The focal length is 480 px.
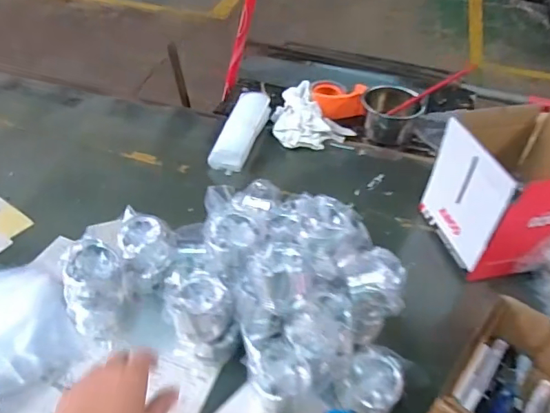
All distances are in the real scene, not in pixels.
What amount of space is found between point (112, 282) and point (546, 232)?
64.2 cm

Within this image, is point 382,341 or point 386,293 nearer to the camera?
point 386,293

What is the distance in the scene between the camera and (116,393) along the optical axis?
41.2cm

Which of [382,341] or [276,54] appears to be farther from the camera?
[276,54]

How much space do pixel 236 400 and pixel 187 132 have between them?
0.577 meters

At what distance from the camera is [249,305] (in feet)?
2.003

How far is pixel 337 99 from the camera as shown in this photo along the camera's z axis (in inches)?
43.09

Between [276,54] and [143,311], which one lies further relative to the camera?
[276,54]

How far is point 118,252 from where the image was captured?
0.674 m

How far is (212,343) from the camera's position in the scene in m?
0.631

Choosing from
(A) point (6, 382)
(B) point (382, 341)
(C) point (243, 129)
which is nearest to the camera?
(A) point (6, 382)

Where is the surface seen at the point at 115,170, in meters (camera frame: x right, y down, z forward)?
(-0.311, -0.070, 0.925)

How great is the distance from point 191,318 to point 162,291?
100mm

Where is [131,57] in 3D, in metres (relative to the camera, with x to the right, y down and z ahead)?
(-0.733, -0.761, 2.427)

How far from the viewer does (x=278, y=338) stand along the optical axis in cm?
62.5

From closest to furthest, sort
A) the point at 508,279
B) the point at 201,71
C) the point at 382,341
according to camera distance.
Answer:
the point at 382,341 < the point at 508,279 < the point at 201,71

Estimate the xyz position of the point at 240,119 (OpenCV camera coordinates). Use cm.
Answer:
(-7.3, -18.2, 100.3)

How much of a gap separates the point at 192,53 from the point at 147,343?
7.106 ft

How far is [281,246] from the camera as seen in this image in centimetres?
61.8

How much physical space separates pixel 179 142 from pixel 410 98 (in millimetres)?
504

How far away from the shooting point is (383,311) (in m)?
0.640

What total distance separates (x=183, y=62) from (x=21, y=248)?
1.988 metres

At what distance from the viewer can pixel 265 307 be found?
60.8 cm
